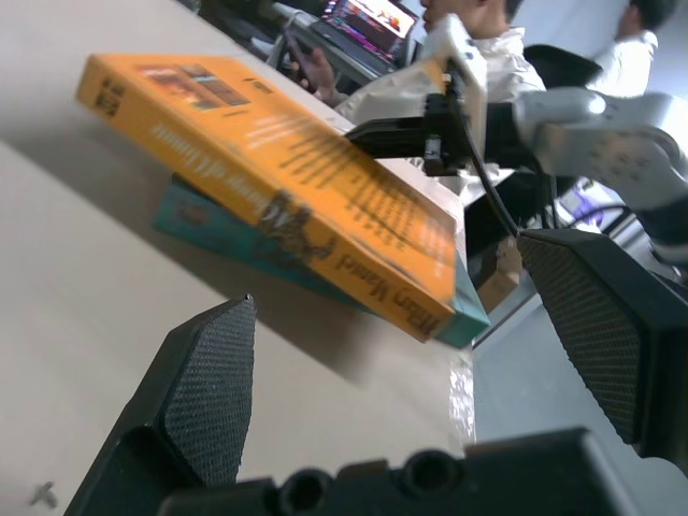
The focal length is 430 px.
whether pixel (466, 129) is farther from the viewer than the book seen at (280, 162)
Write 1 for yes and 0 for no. 1
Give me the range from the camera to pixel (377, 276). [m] Maybe 0.214 meters.
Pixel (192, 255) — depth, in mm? The depth is 227 millimeters.
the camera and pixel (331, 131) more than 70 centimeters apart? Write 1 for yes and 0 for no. 0
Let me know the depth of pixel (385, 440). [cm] Maybe 23.5 centimeters.
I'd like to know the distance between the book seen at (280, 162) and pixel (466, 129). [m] About 0.151 meters, straight-line.
